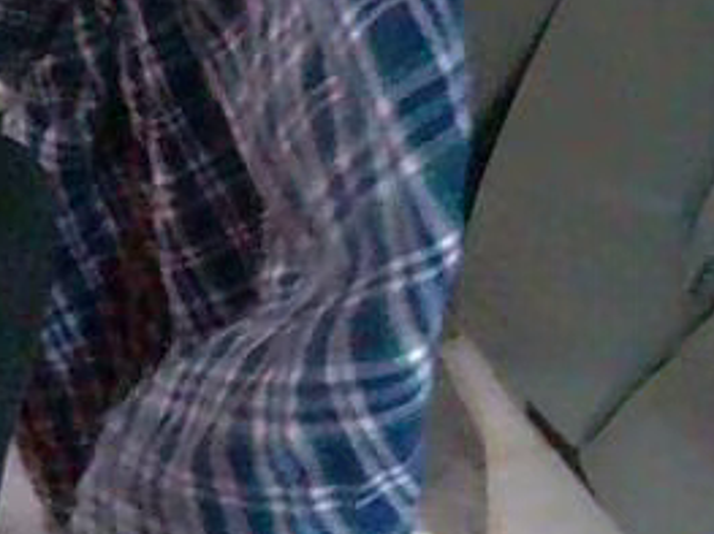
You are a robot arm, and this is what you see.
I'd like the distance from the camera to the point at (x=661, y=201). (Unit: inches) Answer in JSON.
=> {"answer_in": 27.2}
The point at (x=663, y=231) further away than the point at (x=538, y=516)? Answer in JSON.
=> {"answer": false}
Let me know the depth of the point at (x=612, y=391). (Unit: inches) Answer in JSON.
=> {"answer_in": 32.8}
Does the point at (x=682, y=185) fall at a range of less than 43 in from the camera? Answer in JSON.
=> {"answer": true}
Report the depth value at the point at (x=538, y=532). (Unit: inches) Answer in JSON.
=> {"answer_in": 34.7}
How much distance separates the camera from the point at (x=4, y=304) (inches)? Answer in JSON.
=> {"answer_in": 3.5}
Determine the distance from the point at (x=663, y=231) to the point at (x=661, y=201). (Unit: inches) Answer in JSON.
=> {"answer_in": 0.8}
